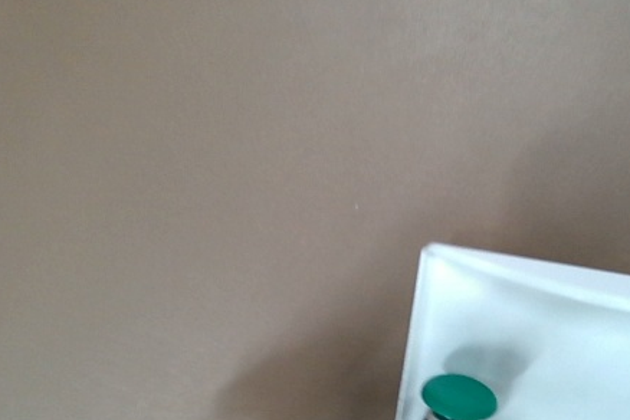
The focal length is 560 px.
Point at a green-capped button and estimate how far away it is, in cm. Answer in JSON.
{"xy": [456, 397], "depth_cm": 28.0}
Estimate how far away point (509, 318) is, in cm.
27.7
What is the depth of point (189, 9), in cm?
33.7
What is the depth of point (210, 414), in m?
0.42
